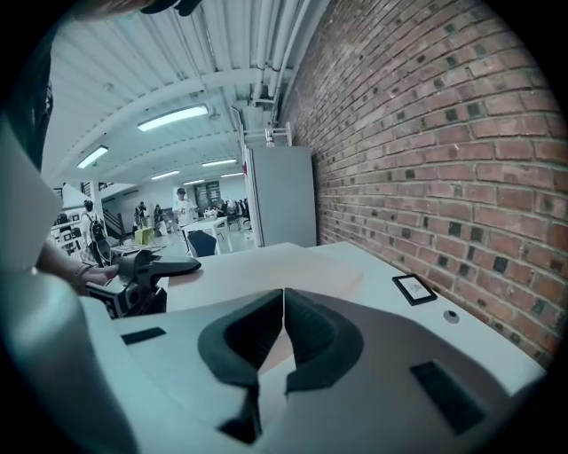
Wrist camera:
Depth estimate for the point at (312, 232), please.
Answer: Around 122 centimetres.
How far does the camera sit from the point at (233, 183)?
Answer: Around 396 centimetres.
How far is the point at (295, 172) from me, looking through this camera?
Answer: Around 108 centimetres.
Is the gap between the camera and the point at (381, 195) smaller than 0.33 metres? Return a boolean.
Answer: False
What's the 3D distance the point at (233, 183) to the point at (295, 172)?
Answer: Around 344 centimetres.
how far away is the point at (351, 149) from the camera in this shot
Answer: Around 68 centimetres.
